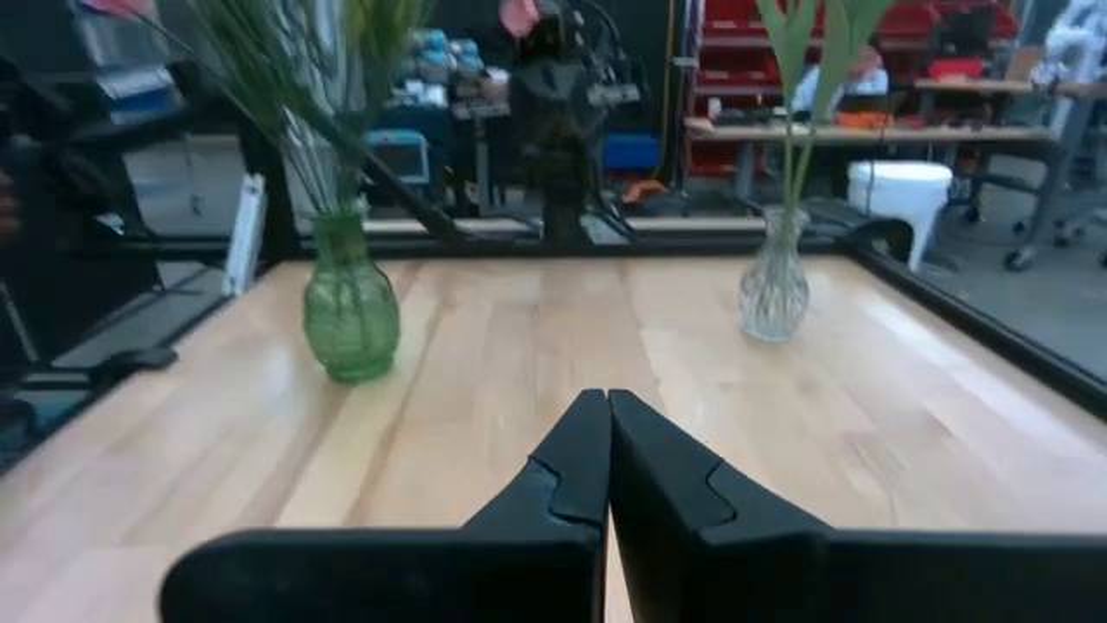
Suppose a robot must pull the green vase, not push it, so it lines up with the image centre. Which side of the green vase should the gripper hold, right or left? right
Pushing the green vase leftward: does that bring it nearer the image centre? no
